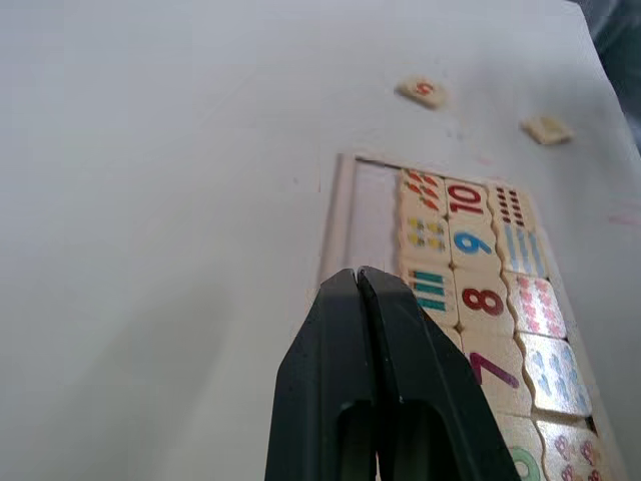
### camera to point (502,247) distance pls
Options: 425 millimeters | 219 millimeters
219 millimeters

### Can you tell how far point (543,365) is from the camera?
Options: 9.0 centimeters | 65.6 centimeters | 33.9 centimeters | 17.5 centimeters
17.5 centimeters

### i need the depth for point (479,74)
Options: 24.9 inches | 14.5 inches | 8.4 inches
14.5 inches

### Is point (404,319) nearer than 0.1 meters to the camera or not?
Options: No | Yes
Yes

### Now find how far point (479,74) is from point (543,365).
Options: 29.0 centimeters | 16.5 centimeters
29.0 centimeters

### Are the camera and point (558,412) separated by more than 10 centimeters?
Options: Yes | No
Yes

